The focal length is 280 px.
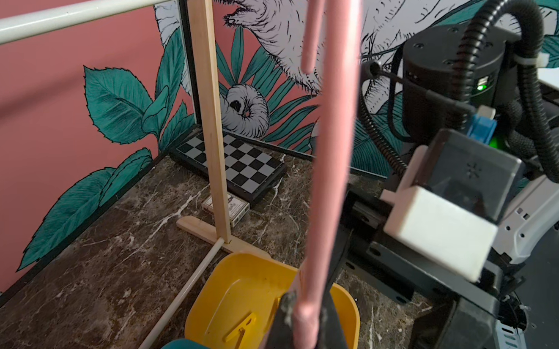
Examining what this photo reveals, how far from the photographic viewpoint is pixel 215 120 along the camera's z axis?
1.359 feet

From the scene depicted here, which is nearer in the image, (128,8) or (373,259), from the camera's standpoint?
(373,259)

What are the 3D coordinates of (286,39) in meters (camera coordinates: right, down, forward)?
(0.020, -0.331, 0.706)

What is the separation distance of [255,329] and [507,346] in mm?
422

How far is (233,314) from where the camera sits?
51.3 centimetres

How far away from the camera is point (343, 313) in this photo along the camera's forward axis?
1.586 feet

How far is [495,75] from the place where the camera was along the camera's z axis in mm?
153

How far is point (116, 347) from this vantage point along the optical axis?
485 millimetres

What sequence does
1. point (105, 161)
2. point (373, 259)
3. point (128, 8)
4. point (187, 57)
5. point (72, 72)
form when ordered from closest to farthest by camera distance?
1. point (373, 259)
2. point (128, 8)
3. point (72, 72)
4. point (105, 161)
5. point (187, 57)

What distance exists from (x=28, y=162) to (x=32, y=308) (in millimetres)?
231

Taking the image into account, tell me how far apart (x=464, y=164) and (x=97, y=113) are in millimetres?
711

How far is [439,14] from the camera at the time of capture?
1.742 feet

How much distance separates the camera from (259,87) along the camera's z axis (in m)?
0.825

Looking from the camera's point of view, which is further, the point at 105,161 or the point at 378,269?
the point at 105,161

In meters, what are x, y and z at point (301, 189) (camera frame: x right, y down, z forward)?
(0.057, 0.033, 0.722)

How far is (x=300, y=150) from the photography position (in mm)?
887

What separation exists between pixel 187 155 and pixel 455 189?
28.76 inches

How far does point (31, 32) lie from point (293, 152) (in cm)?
69.3

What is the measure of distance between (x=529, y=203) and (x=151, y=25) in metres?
0.825

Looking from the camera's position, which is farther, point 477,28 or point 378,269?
point 378,269

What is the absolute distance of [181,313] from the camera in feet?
1.685

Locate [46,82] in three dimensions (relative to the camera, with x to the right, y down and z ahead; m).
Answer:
(-0.413, -0.156, 0.523)

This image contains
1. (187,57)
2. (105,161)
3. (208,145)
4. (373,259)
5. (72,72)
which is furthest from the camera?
(187,57)
